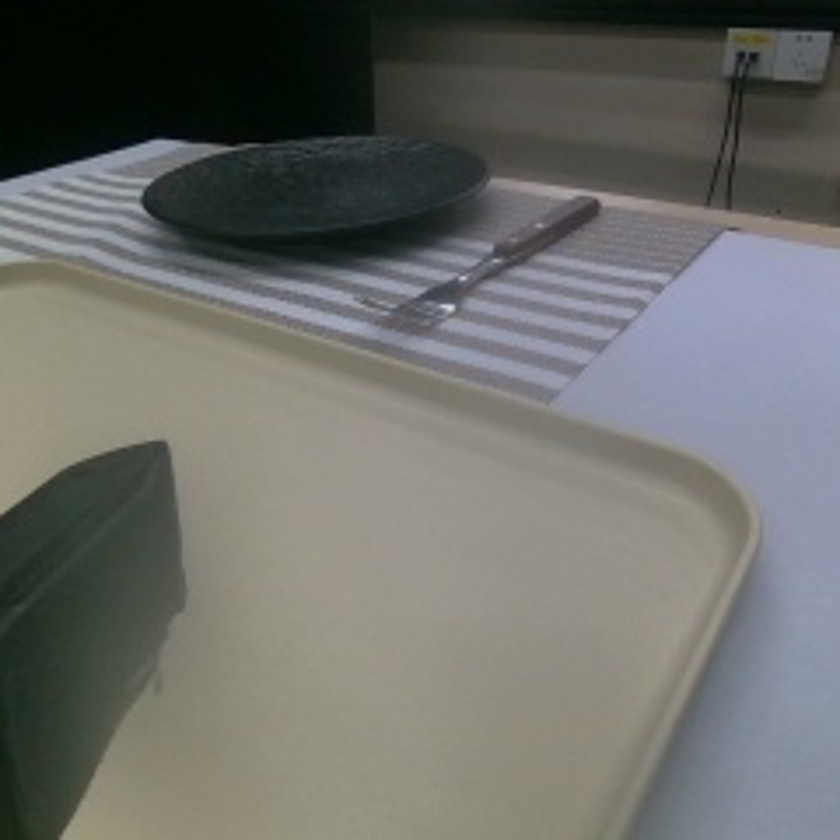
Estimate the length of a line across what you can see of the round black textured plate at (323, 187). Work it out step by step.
Actual span: about 20.0 cm
Edges: (144, 204), (486, 173)
Span in the image = sqrt((486 - 144)^2 + (204 - 173)^2) = 343 px
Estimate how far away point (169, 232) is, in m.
0.451
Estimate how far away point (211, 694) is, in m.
0.170
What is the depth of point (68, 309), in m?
0.353
